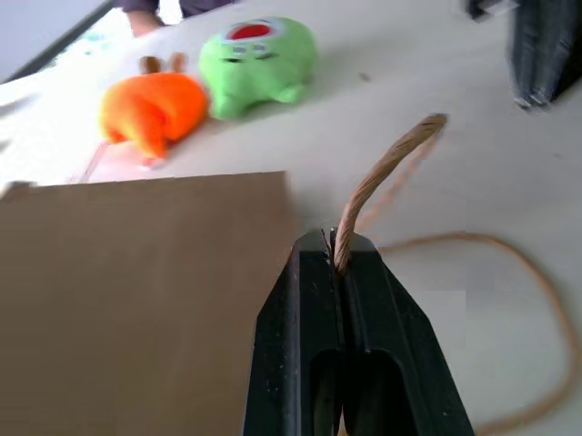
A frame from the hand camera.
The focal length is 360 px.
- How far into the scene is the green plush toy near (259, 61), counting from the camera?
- Maybe 27.2 cm.
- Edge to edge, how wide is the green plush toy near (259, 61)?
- 9.4 cm wide.
